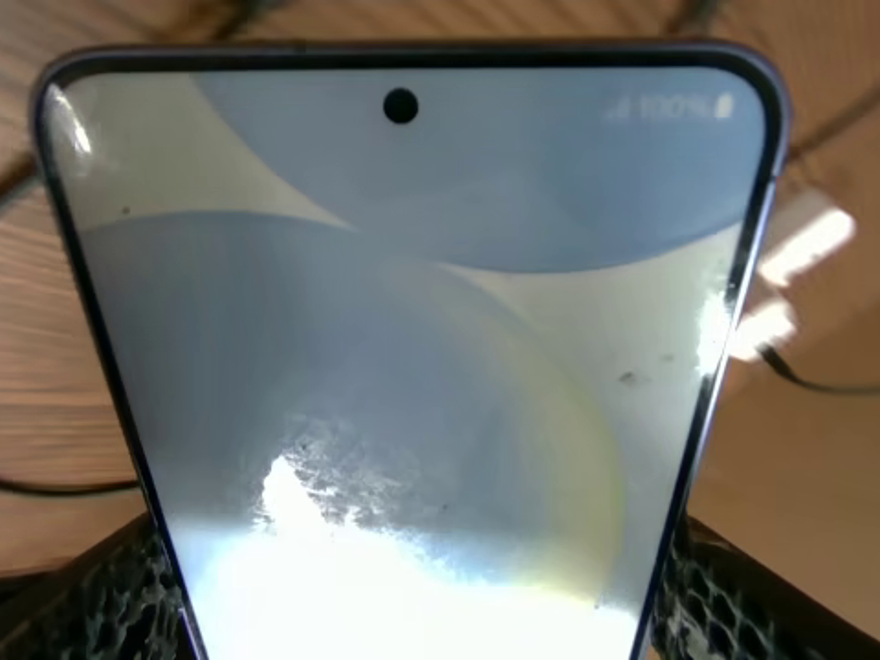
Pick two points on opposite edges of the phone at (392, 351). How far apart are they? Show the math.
True span ≈ 7.7 cm
Opposite edges: (99, 353), (726, 349)
Apparent span = √((726 - 99)² + (353 - 349)²) = 627 px
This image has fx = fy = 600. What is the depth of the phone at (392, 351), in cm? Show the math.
Depth = focal length · true span / apparent span = 600 · 7.7 / 627 = 7.4 cm
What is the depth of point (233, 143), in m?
0.062
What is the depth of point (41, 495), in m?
0.303
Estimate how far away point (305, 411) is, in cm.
7.7
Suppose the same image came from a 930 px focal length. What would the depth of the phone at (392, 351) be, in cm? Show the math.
Depth = focal length · true span / apparent span = 930 · 7.7 / 627 = 11.4 cm
